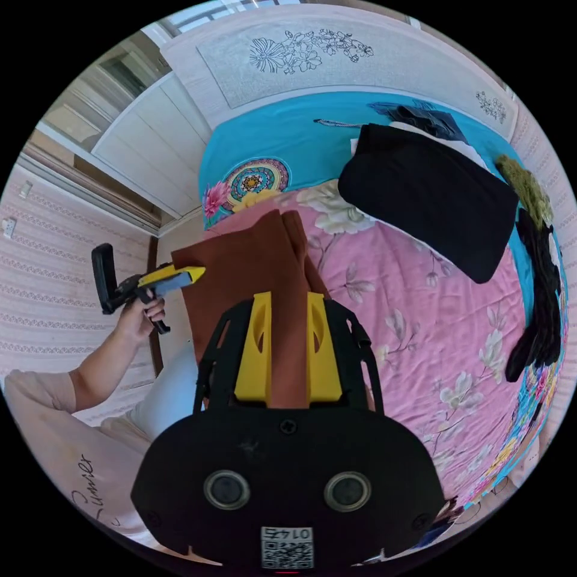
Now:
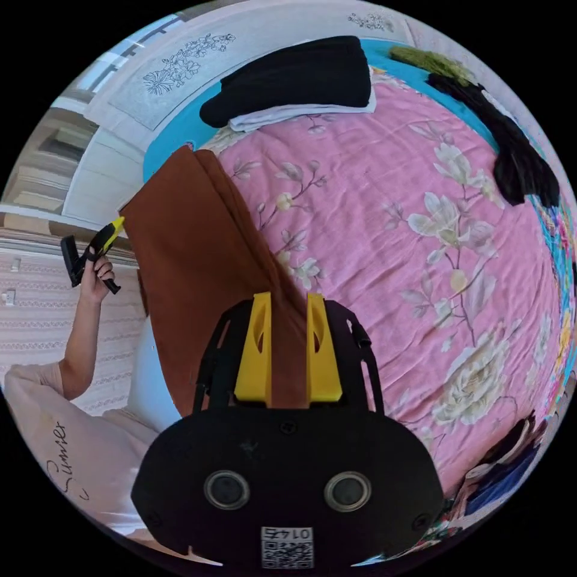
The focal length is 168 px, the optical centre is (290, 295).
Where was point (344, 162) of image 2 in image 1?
[435, 335]
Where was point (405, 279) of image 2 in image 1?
[418, 422]
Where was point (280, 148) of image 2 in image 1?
[399, 284]
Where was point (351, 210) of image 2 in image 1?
[417, 378]
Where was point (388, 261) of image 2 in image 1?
[416, 412]
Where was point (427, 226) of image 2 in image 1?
[448, 395]
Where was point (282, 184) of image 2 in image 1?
[387, 333]
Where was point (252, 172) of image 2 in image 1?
[366, 298]
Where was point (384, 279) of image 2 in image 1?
[408, 420]
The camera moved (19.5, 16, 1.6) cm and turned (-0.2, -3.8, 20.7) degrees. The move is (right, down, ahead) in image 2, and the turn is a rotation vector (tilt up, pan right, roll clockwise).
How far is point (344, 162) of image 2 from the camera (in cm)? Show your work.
Same point in image 1: (435, 335)
Lens distortion: too large to triangulate
Estimated depth ≈ 18.7 cm
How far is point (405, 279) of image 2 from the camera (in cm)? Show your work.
Same point in image 1: (418, 422)
Lens distortion: too large to triangulate
Estimated depth ≈ 17.7 cm
